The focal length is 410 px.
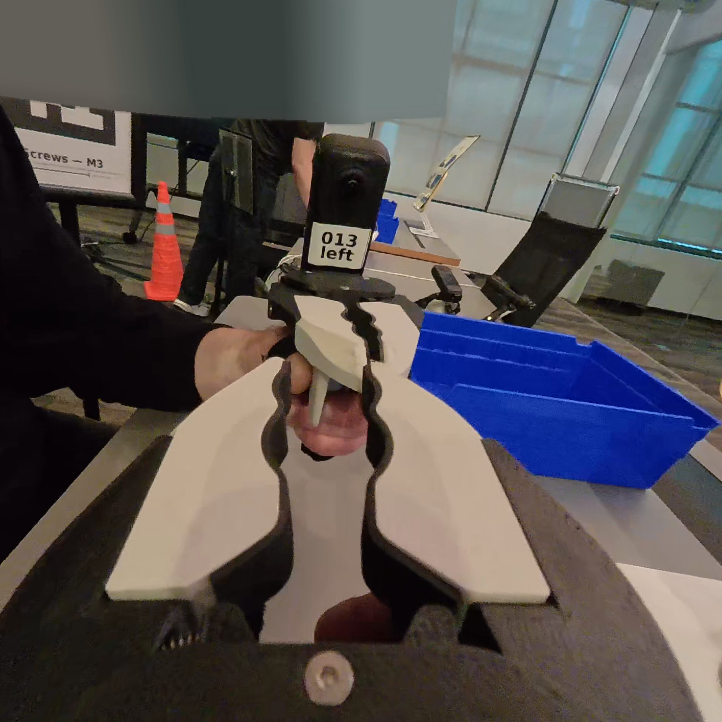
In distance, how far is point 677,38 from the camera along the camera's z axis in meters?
4.262

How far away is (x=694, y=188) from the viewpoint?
5010mm

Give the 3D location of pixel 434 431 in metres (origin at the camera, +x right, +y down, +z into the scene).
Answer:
(0.017, 0.017, 0.098)

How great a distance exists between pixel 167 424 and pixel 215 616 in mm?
380

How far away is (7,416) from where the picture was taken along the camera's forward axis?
0.285 meters

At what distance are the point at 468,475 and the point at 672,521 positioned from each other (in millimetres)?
487

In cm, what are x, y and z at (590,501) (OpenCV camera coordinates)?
(23.6, 14.9, 44.1)

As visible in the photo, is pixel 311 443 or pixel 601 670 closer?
pixel 601 670

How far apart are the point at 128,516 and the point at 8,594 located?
251mm

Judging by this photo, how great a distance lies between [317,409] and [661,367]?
13.815 ft

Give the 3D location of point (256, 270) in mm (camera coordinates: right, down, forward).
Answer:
(-572, -472, 2194)

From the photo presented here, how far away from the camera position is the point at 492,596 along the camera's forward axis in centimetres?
6.3

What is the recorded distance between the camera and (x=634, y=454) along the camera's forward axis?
44.7 centimetres

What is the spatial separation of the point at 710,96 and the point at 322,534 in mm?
6214

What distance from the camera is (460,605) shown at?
0.062 meters

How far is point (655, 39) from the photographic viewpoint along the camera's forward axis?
14.367ft

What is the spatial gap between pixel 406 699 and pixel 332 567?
272 millimetres

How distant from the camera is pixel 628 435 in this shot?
0.430m

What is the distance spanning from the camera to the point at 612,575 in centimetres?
6.8
